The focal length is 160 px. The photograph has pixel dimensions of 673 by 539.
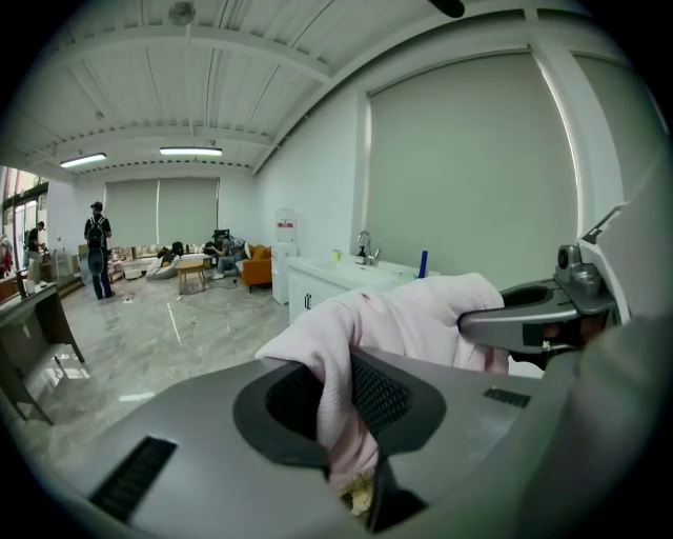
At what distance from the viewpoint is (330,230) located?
5.366 ft

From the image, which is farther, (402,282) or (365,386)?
(402,282)

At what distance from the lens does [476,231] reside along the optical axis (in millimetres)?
777

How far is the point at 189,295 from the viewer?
2.13m

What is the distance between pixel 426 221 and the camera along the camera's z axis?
103.0 cm

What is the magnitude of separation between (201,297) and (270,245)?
1.73m

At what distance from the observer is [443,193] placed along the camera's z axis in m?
0.90

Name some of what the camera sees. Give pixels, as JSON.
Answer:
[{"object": "cloth", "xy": [421, 315]}]

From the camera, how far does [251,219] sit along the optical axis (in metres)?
4.34

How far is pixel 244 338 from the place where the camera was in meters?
1.39

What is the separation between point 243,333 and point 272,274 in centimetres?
101.4

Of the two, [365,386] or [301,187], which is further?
[301,187]

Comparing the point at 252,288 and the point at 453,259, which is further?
the point at 252,288

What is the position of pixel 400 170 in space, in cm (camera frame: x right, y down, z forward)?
(52.4, -81.4, 112.0)

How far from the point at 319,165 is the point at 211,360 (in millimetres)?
2268

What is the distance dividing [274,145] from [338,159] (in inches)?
83.90

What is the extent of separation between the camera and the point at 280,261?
2.10 m

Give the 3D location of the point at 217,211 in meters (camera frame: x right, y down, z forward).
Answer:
(-3.399, -1.693, 3.803)
